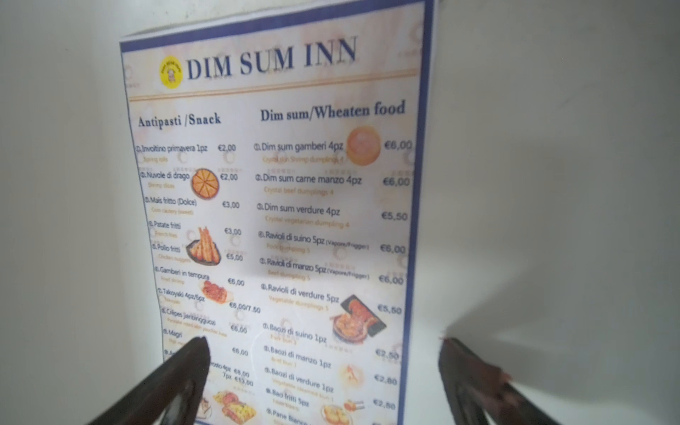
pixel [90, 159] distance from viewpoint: 5 inches
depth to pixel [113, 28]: 5 inches
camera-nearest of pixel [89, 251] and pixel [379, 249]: Pixel [379, 249]
